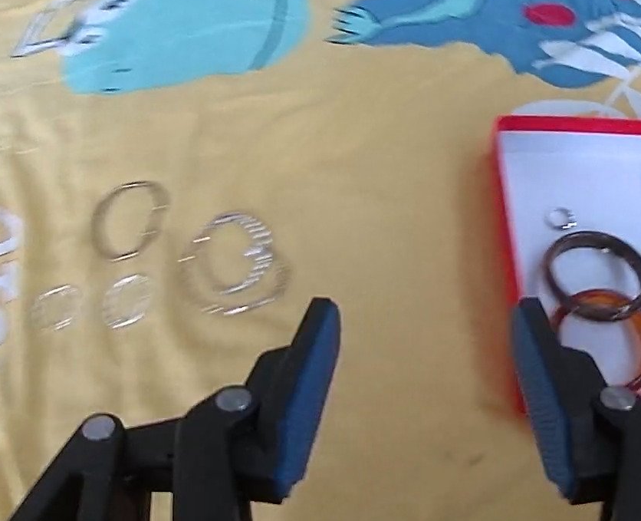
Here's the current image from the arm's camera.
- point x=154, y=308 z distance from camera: 0.316m
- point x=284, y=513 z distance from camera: 0.235m
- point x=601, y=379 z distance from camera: 0.079m
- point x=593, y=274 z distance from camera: 0.273m
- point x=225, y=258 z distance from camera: 0.326m
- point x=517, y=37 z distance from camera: 0.400m
